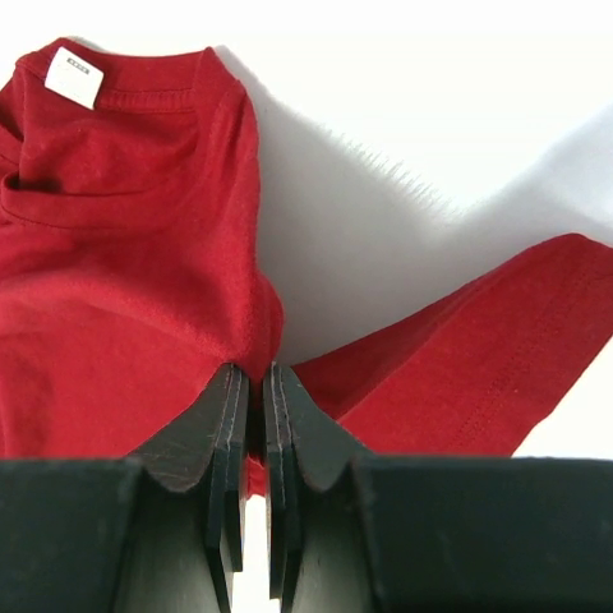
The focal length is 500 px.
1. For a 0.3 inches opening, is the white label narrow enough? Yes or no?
no
